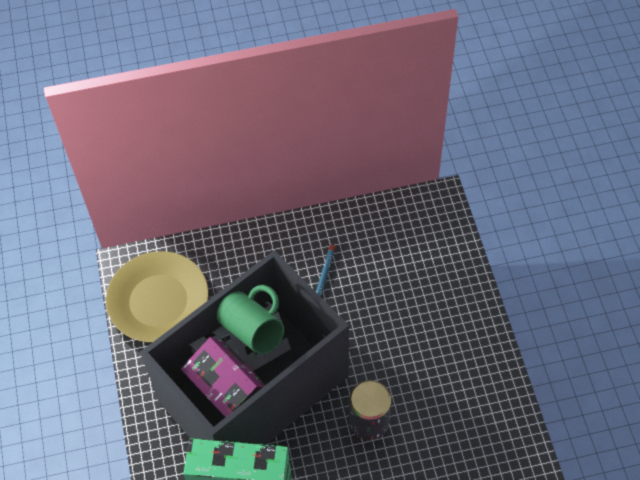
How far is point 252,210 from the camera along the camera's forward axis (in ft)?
8.55

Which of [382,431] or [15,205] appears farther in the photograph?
[15,205]

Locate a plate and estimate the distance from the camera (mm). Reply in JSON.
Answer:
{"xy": [154, 294], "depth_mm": 2285}

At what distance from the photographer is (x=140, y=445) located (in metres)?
2.13

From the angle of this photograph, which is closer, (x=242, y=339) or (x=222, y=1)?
(x=242, y=339)

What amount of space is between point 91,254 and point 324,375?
1.23m

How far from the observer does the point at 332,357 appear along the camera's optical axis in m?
2.06

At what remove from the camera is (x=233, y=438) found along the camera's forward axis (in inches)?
78.26

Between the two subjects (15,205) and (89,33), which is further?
(89,33)

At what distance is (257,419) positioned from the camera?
2006mm

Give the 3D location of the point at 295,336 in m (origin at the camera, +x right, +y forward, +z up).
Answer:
(-0.047, 2.234, -0.185)

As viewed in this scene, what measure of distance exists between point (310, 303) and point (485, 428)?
15.83 inches

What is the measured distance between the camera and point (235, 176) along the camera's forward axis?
8.119 ft

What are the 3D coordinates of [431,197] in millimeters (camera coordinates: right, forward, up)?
(229, 2389, 87)

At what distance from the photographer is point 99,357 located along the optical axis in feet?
9.79

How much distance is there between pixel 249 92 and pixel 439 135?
486 mm

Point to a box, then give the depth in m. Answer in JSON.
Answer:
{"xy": [222, 376], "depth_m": 1.979}

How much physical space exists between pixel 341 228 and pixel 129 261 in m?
0.43

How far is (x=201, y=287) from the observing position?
2274 millimetres
